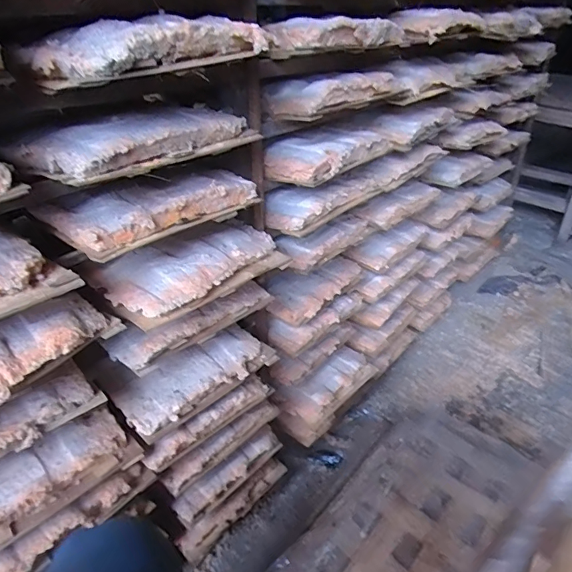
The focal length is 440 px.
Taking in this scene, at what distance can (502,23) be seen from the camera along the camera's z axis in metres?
0.820

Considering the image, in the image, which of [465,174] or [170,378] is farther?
[465,174]

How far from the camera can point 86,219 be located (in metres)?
0.454

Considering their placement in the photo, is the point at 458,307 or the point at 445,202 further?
the point at 458,307

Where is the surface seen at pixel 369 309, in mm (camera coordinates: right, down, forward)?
(182, 50, 960)

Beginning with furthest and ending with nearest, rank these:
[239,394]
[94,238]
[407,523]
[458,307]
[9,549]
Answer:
[458,307] → [239,394] → [407,523] → [9,549] → [94,238]

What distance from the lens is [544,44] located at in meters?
1.058

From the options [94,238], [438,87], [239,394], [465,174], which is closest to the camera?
[94,238]

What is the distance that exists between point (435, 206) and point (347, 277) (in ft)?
1.121

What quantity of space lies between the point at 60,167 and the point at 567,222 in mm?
1751

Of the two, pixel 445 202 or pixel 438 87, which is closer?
pixel 438 87

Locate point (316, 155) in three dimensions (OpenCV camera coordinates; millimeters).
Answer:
(42, -177, 602)

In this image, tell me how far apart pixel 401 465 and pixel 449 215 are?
61.7 cm

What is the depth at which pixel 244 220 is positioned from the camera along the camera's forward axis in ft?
2.063

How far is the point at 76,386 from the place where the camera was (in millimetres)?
482

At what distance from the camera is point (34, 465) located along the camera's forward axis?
0.498 metres

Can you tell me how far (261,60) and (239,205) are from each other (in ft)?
0.630

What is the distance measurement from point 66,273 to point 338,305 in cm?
52.0

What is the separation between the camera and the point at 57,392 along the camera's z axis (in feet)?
1.531

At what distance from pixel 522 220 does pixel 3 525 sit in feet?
6.387

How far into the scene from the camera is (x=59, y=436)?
1.743 ft

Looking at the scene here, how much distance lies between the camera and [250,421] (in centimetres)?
73.4

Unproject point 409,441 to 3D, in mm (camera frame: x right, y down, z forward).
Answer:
(187, 234, 669)
